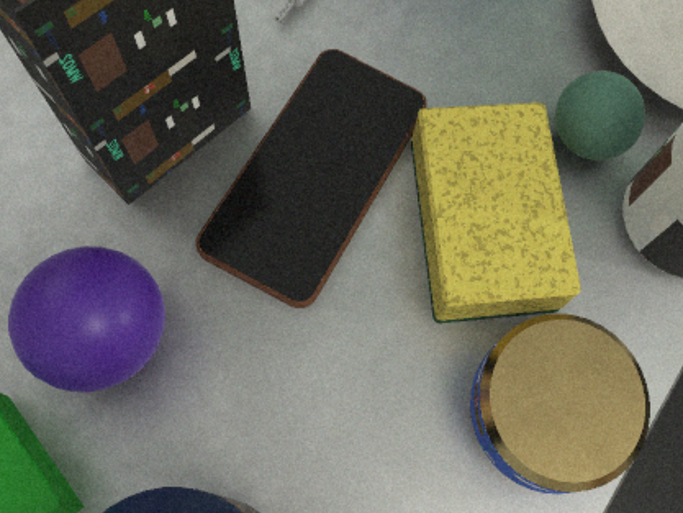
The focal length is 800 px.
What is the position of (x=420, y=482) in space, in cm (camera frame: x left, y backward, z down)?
(-4.0, -40.3, 11.1)

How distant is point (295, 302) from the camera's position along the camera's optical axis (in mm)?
421

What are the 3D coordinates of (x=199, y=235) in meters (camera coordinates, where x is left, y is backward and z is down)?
(0.073, -0.431, -0.012)

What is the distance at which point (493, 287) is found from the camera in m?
0.39

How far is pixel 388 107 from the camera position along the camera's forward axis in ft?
1.50

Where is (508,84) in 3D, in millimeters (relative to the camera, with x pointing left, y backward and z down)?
(-101, -473, -104)

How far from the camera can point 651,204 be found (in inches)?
15.99

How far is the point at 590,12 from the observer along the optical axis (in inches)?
19.34

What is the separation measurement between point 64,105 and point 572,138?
0.26m

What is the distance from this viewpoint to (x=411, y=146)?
45.4 centimetres

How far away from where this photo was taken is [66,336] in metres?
0.36

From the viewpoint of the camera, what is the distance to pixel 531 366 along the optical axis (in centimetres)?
38.6

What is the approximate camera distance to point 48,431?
16.04 inches
